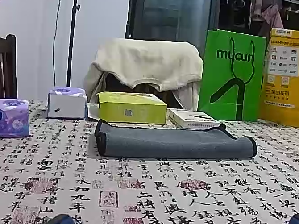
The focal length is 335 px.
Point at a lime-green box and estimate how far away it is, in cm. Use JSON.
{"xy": [133, 108], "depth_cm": 81.2}
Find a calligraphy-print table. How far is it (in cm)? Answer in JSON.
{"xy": [184, 195], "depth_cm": 43.2}
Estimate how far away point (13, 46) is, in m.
1.352
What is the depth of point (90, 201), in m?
0.381
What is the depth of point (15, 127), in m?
0.579
